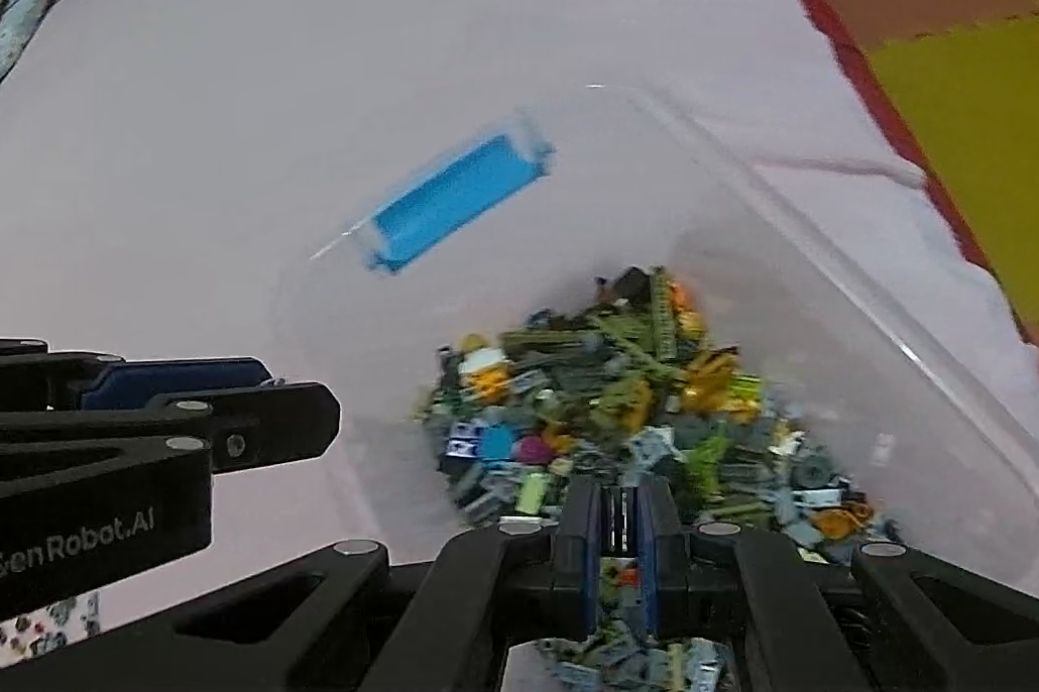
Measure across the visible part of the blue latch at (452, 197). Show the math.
Actual span ~ 8.2 cm
Edges: (372, 251), (521, 152)
Span in pixels = sqrt((521 - 372)**2 + (251 - 152)**2) = 179 px
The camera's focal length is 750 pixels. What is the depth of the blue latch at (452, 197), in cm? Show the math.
Distance = focal length * actual span / span in pixels = 750 * 8.2 / 179 = 34.4 cm
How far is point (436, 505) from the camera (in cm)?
35.9
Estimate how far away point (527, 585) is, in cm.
8.8
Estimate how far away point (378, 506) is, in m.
0.366
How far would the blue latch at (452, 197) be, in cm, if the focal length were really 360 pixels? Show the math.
Distance = focal length * actual span / span in pixels = 360 * 8.2 / 179 = 16.5 cm
